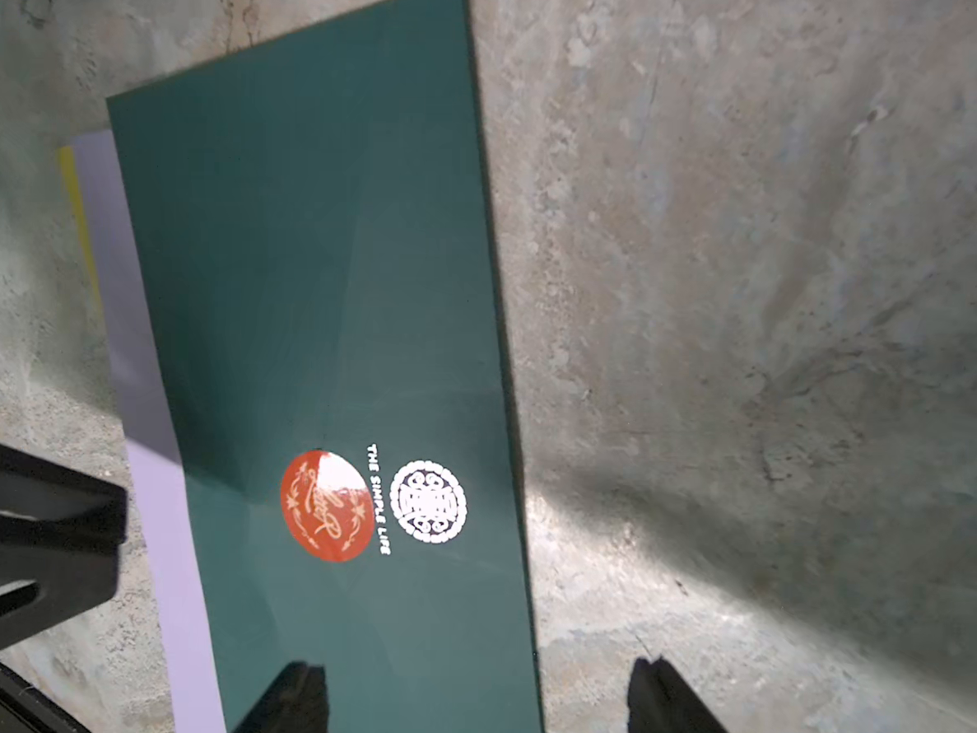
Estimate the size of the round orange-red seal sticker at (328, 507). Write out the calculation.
Real span ≈ 3.2 cm
Edges: (297, 456), (357, 555)
Span in pixels = √((357 − 297)² + (555 − 456)²) = 116 px
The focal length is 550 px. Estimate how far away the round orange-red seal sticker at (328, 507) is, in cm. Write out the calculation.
Depth = focal length × real span ÷ span in pixels = 550 × 3.2 ÷ 116 = 15.2 cm
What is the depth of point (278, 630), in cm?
17.6
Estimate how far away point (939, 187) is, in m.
0.095
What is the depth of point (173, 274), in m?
0.164
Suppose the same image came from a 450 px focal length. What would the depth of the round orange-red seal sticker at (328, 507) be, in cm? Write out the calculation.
Depth = focal length × real span ÷ span in pixels = 450 × 3.2 ÷ 116 = 12.4 cm
